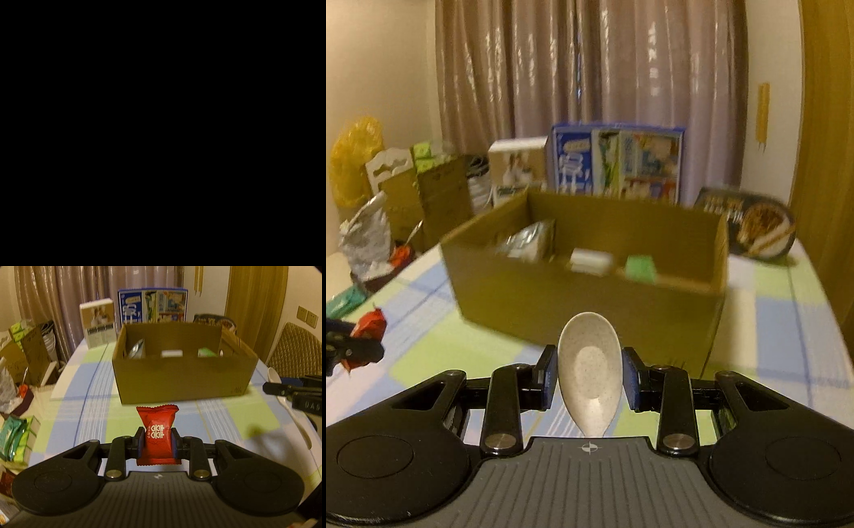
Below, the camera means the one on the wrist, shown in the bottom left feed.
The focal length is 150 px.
Q: Depth reading at the tablecloth at <90, 411>? Use mm. A rough figure will do.
A: approximately 337 mm
Q: How far from the cardboard box at <181, 378> is the surface at <262, 335>? Use mm. A rough figure will do.
A: approximately 902 mm
Q: Let me know the depth of the cardboard box at <181, 378>. Use mm. A rough figure will do.
A: approximately 311 mm
Q: Roughly how far is the tablecloth at <90, 411> from the red candy packet at <158, 435> in the actual scene? Use mm. A rough figure will do.
A: approximately 257 mm
